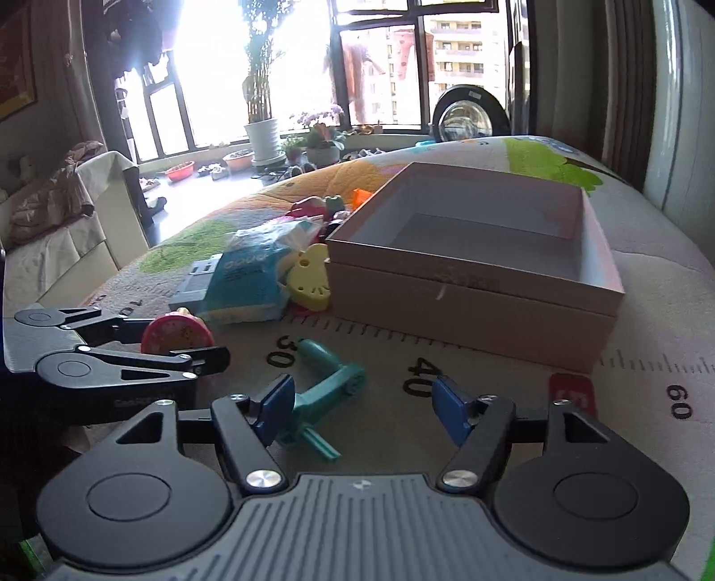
Distance of the open pink cardboard box at (469,291) relative to the teal crank handle at (322,389)?
about 10 cm
So how far away from us is the teal crank handle at (322,389) in this picture?
about 18 cm
closer to camera: the point at (98,206) or the open pink cardboard box at (469,291)?
the open pink cardboard box at (469,291)
